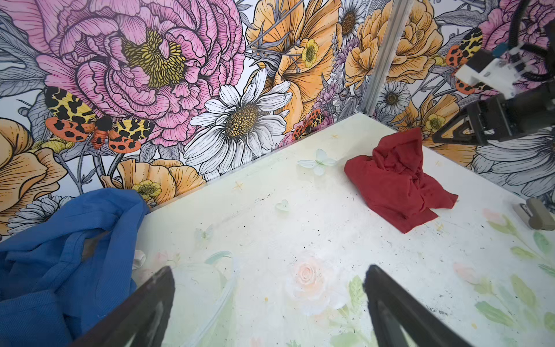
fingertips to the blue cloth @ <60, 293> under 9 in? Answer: No
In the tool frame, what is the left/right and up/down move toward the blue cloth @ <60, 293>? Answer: Left: 13.0 in, down: 8.5 in
